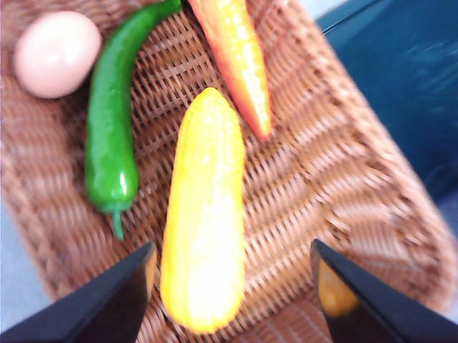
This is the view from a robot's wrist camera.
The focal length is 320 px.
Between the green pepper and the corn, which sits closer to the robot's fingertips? corn
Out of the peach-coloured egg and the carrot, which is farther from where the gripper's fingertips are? peach-coloured egg
